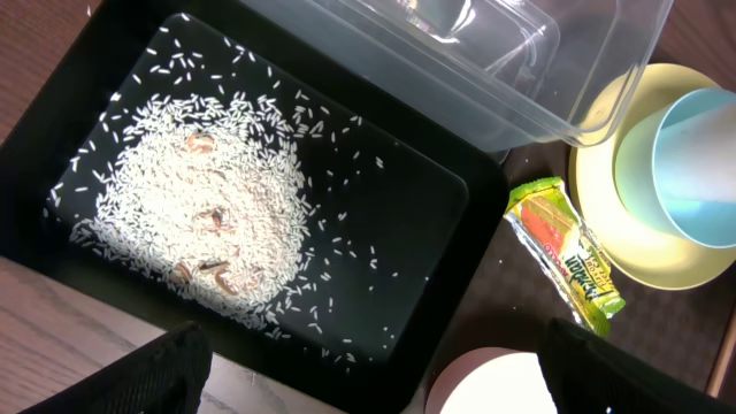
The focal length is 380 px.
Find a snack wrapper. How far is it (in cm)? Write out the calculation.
Location: (553, 231)
Endpoints: (544, 271), (596, 241)
Span in pixels = √((596 − 544)² + (271 − 241)²) = 60 px
Real span ≈ 4.9 cm
Depth = focal length × real span / span in pixels = 380 × 4.9 / 60 = 31.0 cm
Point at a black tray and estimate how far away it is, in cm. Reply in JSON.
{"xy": [430, 202], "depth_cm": 28.2}
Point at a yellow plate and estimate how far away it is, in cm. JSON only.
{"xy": [662, 260], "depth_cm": 31.7}
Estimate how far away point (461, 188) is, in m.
0.29
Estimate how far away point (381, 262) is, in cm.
27.3
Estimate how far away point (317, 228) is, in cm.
26.4
